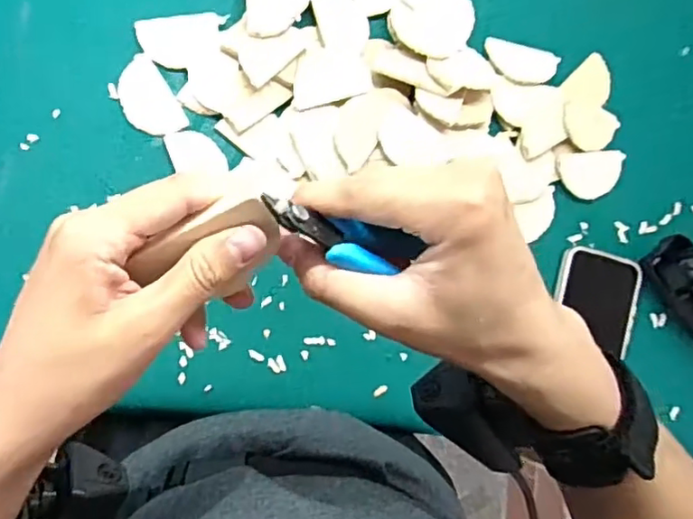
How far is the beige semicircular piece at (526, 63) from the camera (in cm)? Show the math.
Endpoints: (484, 50), (557, 68)
Actual size ≈ 7.0 cm
Apparent size = sqrt((557 - 484)^2 + (68 - 50)^2) = 75 px
Focal length ≈ 600 px
Depth = focal length * actual size / apparent size = 600 * 7.0 / 75 = 56.0 cm
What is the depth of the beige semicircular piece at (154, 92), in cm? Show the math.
Endpoints: (133, 57), (181, 130)
Actual size ≈ 7.5 cm
Apparent size = sqrt((181 - 133)^2 + (130 - 57)^2) = 87 px
Depth = focal length * actual size / apparent size = 600 * 7.5 / 87 = 51.7 cm
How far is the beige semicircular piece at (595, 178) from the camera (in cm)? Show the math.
Endpoints: (557, 167), (623, 167)
Actual size ≈ 6.3 cm
Apparent size = 623 - 557 = 66 px
Depth = focal length * actual size / apparent size = 600 * 6.3 / 66 = 57.3 cm
